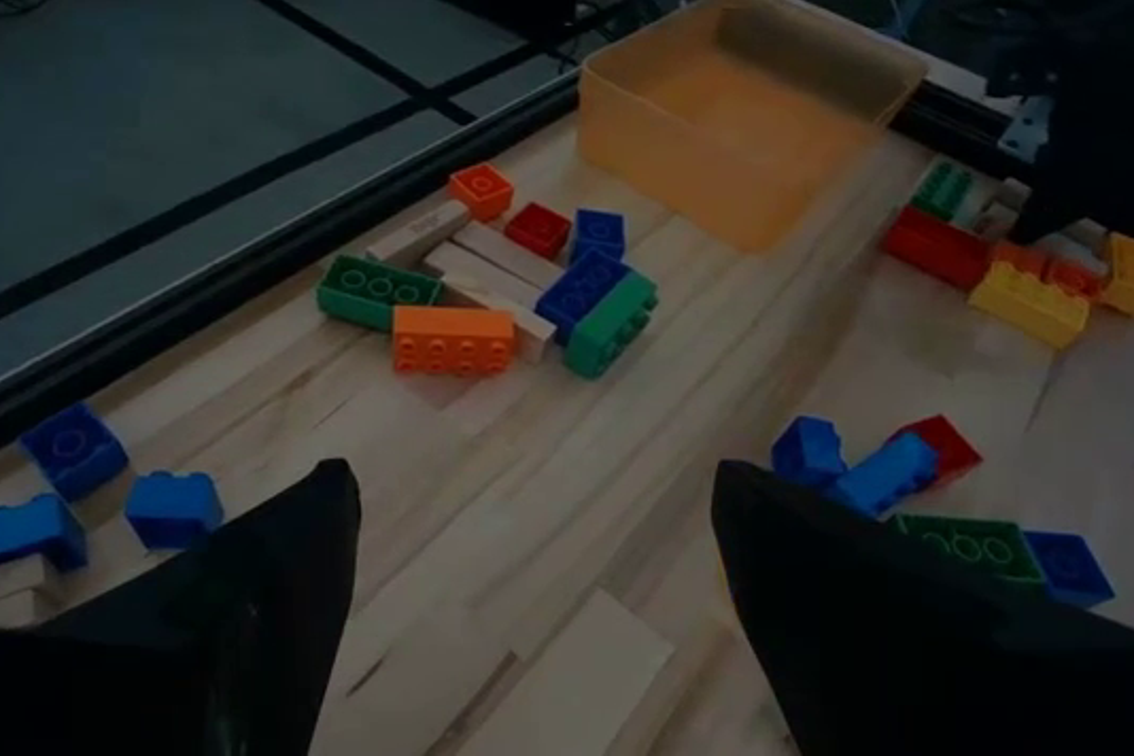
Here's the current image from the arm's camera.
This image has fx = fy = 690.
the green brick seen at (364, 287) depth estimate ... 39 cm
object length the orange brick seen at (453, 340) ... 6 cm
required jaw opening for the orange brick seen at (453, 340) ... 4 cm
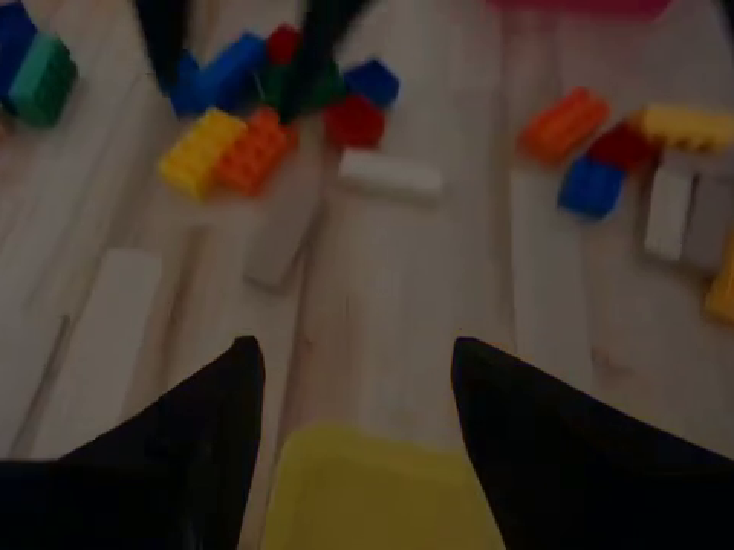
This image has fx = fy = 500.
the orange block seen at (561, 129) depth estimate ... 36 cm
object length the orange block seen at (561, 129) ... 7 cm
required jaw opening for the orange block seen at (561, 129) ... 4 cm
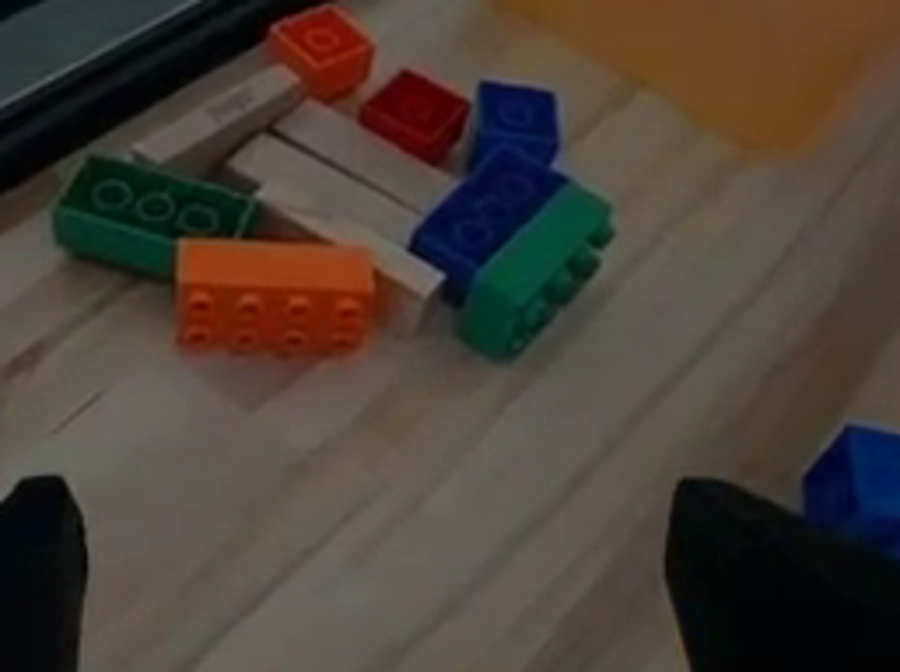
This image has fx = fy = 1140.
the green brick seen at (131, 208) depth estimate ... 40 cm
